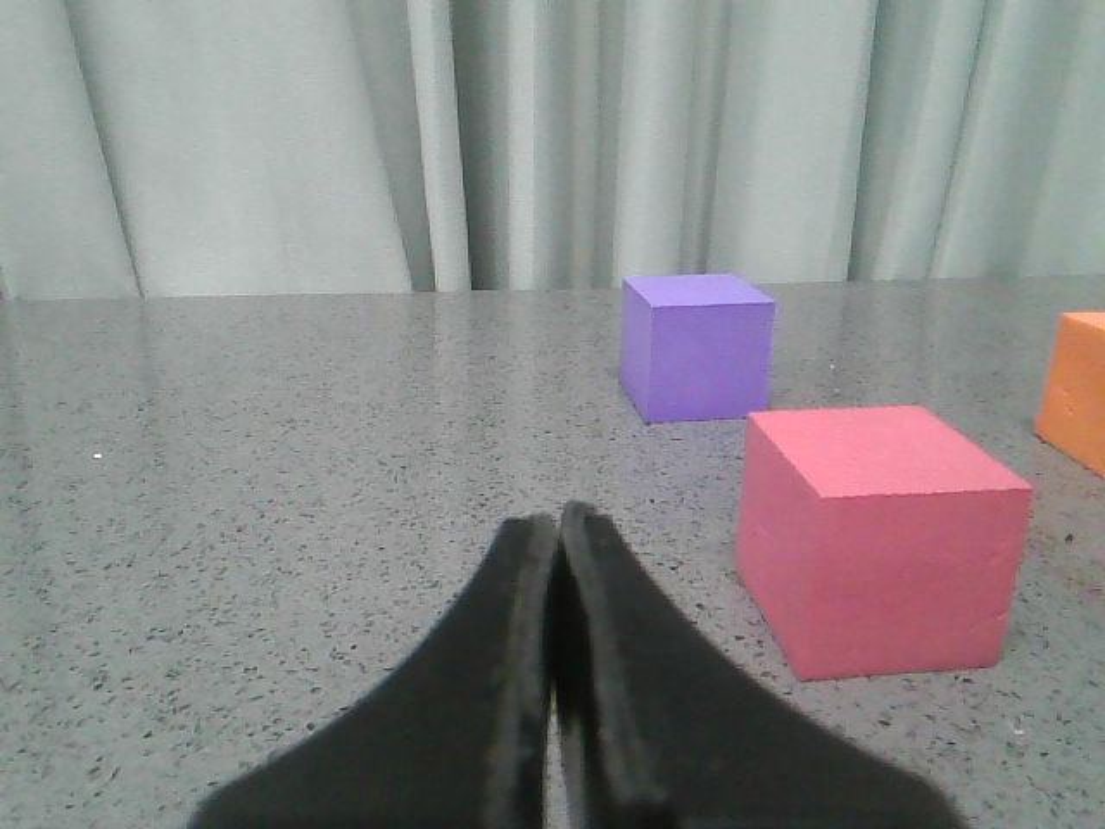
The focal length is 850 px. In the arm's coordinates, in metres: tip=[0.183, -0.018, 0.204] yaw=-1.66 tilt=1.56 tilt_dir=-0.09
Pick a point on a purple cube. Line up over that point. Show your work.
Purple cube: at (696, 329)
Where the gripper would land: (550, 621)
Gap right in the image ~ 0.074 m
Gap up in the image ~ 0.289 m
Image right, in the arm's axes = (cos(yaw), sin(yaw)) = (cos(-1.66), sin(-1.66)) = (-0.089, -0.996)
Image up, in the arm's axes = (-sin(yaw), cos(yaw)) = (0.996, -0.089)
Move = gap right * image right + gap up * image up = 0.074 * (-0.089, -0.996) + 0.289 * (0.996, -0.089) = (0.281, -0.099) m
Goal = tip + move = (0.183, -0.018) + (0.281, -0.099) = (0.464, -0.117) m
Length of the move = sqrt(0.281**2 + (-0.099)**2) = 0.298 m
Lined up already (within 0.02 m)? 0.298 >= 0.02, so no
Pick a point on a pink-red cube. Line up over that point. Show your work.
Pink-red cube: at (881, 531)
Where the gripper would land: (550, 621)
Gap right in the image ~ 0.092 m
Gap up in the image ~ 0.105 m
Image right, in the arm's axes = (cos(yaw), sin(yaw)) = (cos(-1.66), sin(-1.66)) = (-0.089, -0.996)
Image up, in the arm's axes = (-sin(yaw), cos(yaw)) = (0.996, -0.089)
Move = gap right * image right + gap up * image up = 0.092 * (-0.089, -0.996) + 0.105 * (0.996, -0.089) = (0.096, -0.101) m
Goal = tip + move = (0.183, -0.018) + (0.096, -0.101) = (0.279, -0.119) m
Length of the move = sqrt(0.096**2 + (-0.101)**2) = 0.139 m
Lined up already (within 0.02 m)? 0.139 >= 0.02, so no
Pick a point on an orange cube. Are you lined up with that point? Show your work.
Orange cube: at (1073, 410)
Where the gripper would land: (550, 621)
Gap right in the image ~ 0.236 m
Gap up in the image ~ 0.253 m
Image right, in the arm's axes = (cos(yaw), sin(yaw)) = (cos(-1.66), sin(-1.66)) = (-0.089, -0.996)
Image up, in the arm's axes = (-sin(yaw), cos(yaw)) = (0.996, -0.089)
Move = gap right * image right + gap up * image up = 0.236 * (-0.089, -0.996) + 0.253 * (0.996, -0.089) = (0.231, -0.258) m
Goal = tip + move = (0.183, -0.018) + (0.231, -0.258) = (0.414, -0.276) m
Length of the move = sqrt(0.231**2 + (-0.258)**2) = 0.346 m
Lined up (within 0.02 m)? 0.346 >= 0.02, so no
